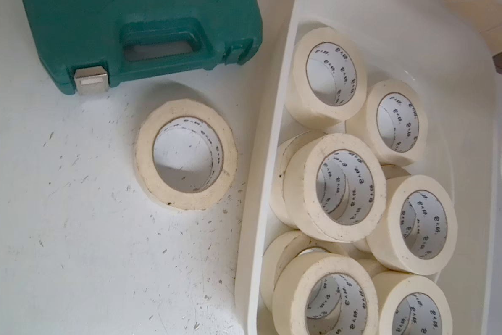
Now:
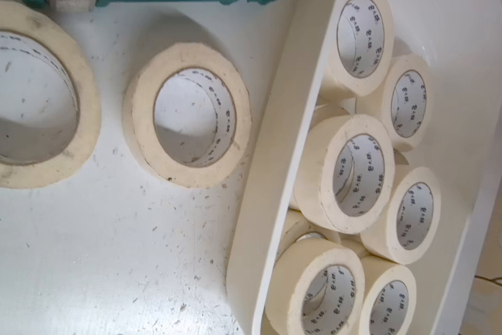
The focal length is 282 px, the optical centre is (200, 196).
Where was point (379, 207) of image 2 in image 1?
[376, 216]
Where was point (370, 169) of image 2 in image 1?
[361, 181]
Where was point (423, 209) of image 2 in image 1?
[436, 218]
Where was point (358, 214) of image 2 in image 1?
[353, 223]
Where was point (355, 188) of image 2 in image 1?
[352, 203]
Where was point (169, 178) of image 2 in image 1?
[168, 202]
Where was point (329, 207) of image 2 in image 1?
[317, 216]
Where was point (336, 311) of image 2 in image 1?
[352, 326]
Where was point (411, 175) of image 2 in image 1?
[407, 183]
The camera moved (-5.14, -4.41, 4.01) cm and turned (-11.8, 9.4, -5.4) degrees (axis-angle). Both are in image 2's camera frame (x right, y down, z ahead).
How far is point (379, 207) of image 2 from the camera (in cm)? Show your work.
Same point in image 1: (376, 216)
Lens distortion: small
Without the rotation = (376, 216) rotated by (11.8, -9.4, 5.4) degrees = (318, 172)
Disparity in x = 318 - 379 = -61 px
Pixels from centre = 318 - 200 = 118 px
Depth = (focal length · move right - pixels from centre · move ahead) / disparity = (282 · (-5.14) - 118 · 4.01) / (-61) = (-1449.48 - 473.18) / (-61) = -1922.66 / (-61) = 31.5 cm
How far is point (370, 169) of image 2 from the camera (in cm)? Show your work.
Same point in image 1: (361, 181)
Lens distortion: small
Without the rotation = (361, 181) rotated by (11.8, -9.4, 5.4) degrees = (311, 137)
Disparity in x = 311 - 370 = -59 px
Pixels from centre = 311 - 200 = 111 px
Depth = (focal length · move right - pixels from centre · move ahead) / disparity = (282 · (-5.14) - 111 · 4.01) / (-59) = (-1449.48 - 445.11) / (-59) = -1894.59 / (-59) = 32.1 cm
